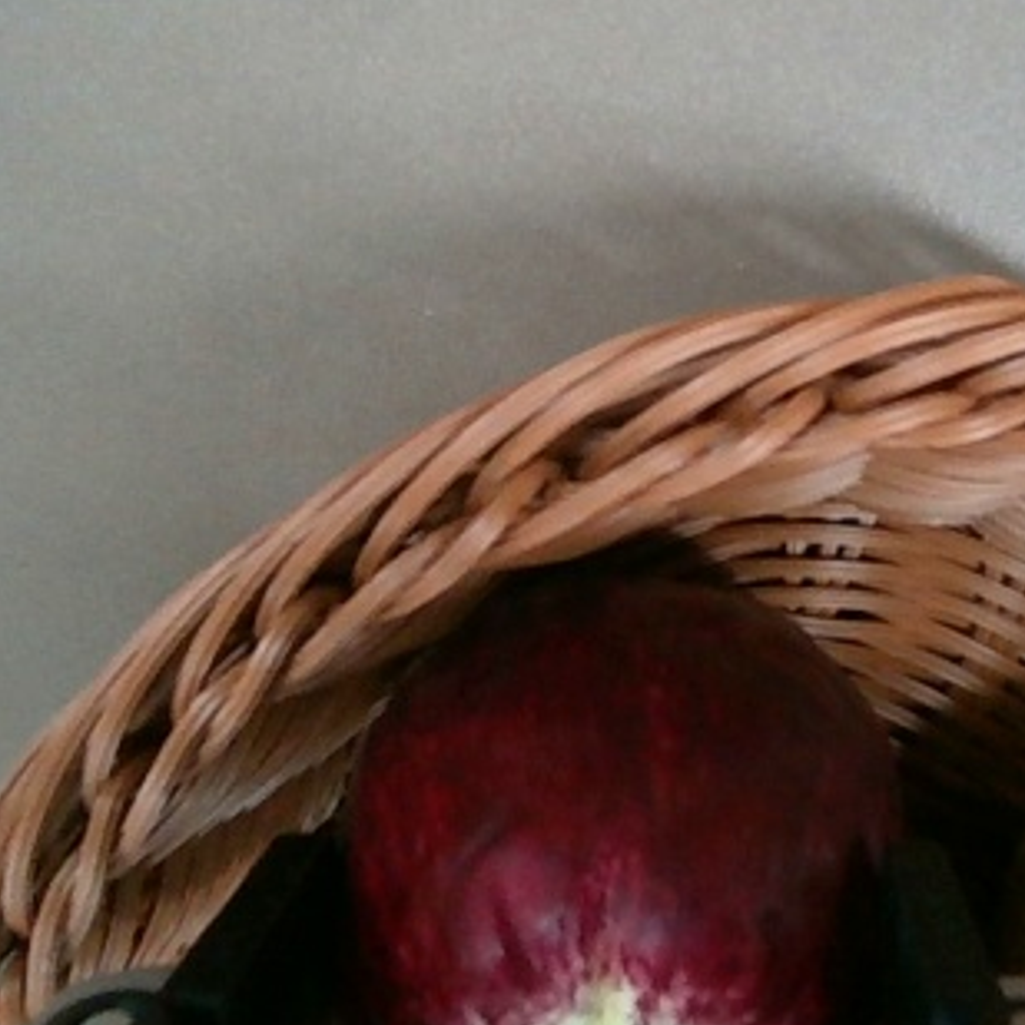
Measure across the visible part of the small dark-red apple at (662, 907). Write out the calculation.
True size ≈ 5.3 cm
Edge pixels: (353, 907), (870, 907)
Apparent size = 870 - 353 = 517 px
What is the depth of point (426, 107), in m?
0.183
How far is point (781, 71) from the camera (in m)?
0.187
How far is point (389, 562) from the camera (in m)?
0.129
